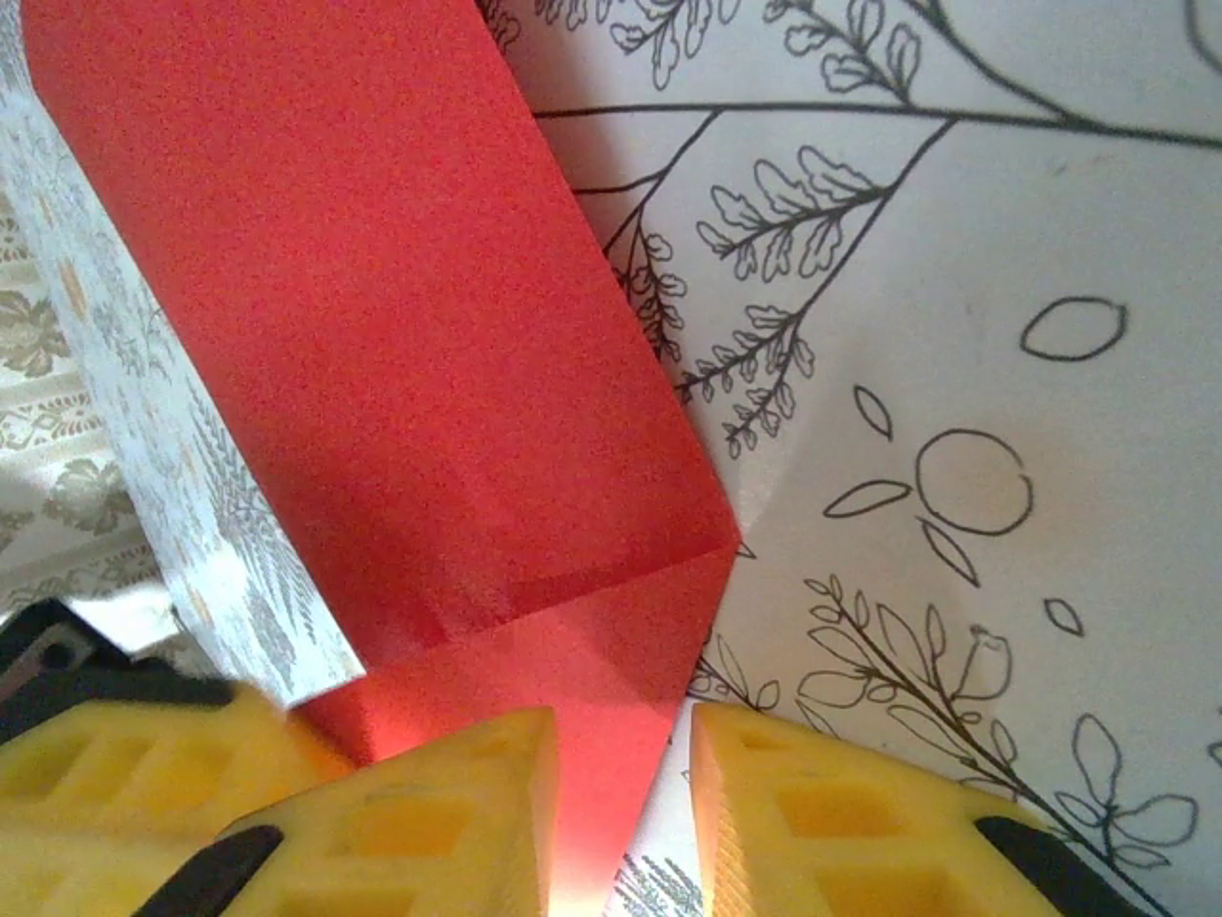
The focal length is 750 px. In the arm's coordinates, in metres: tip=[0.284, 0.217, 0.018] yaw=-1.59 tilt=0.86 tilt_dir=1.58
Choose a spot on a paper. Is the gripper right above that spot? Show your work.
Paper: at (384, 344)
Where the gripper would land: (663, 715)
Offset right in the image ≈ -0.045 m
Offset up in the image ≈ 0.042 m
Image right, in the arm's axes = (cos(yaw), sin(yaw)) = (cos(-1.59), sin(-1.59)) = (-0.019, -1.000)
Image up, in the arm's axes = (-sin(yaw), cos(yaw)) = (1.000, -0.019)
Move = offset right · image right + offset up · image up = -0.045 · (-0.019, -1.000) + 0.042 · (1.000, -0.019) = (0.043, 0.044) m
Goal = tip + move = (0.284, 0.217) + (0.043, 0.044) = (0.327, 0.261) m
Distance to move = √(0.043² + 0.044²) = 0.062 m
Lined up (within 0.02 m)? 0.062 ≥ 0.02, so no
